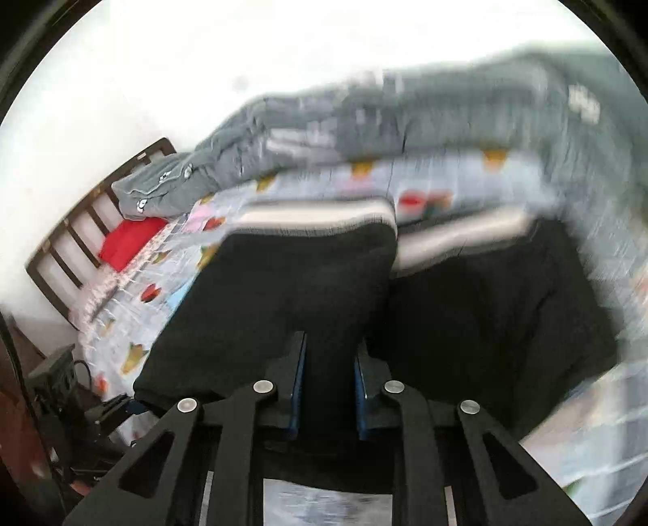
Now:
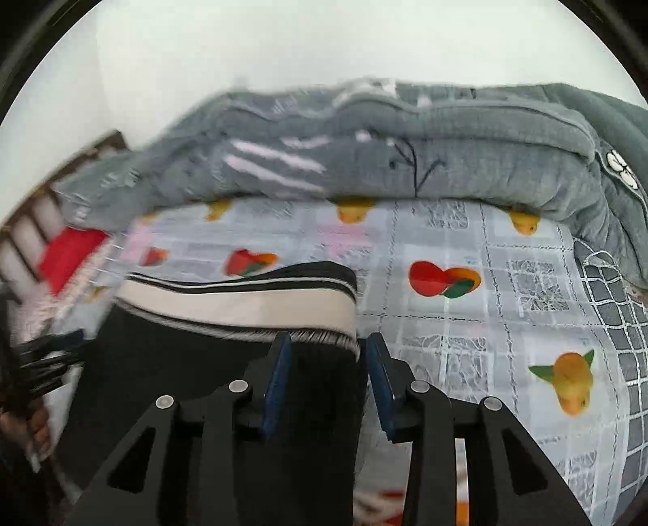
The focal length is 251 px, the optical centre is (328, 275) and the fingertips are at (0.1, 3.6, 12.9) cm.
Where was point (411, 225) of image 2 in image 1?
[404, 170]
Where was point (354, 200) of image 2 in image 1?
[362, 159]
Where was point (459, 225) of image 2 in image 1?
[440, 164]
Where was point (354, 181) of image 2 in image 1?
[358, 145]
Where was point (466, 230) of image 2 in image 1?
[446, 167]
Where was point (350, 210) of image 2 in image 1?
[360, 166]
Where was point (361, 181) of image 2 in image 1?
[363, 144]
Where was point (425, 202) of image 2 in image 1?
[415, 154]
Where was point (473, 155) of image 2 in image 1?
[438, 114]
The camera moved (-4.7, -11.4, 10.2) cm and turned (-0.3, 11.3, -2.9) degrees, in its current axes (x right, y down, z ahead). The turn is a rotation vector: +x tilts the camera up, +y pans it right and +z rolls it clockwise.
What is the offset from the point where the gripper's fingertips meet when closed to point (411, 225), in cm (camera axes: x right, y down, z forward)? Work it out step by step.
In image 1: (404, 170)
Lens distortion: too large to triangulate
Estimated depth ≈ 30.6 cm
Right of the camera ≈ 10.7 cm
Down from the camera ≈ -6.5 cm
From the fingertips = (right, down, depth) - fingertips = (10.7, -6.5, 30.6) - (0.1, 3.6, 12.9) = (10.6, -10.1, 17.7) cm
Is that point where the fingertips would close? no
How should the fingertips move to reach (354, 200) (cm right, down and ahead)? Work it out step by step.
In image 1: (362, 159)
Lens distortion: too large to triangulate
Estimated depth ≈ 34.1 cm
Right of the camera ≈ 3.7 cm
Down from the camera ≈ -10.7 cm
From the fingertips = (right, down, depth) - fingertips = (3.7, -10.7, 34.1) - (0.1, 3.6, 12.9) = (3.6, -14.3, 21.2) cm
Is that point where the fingertips would close? no
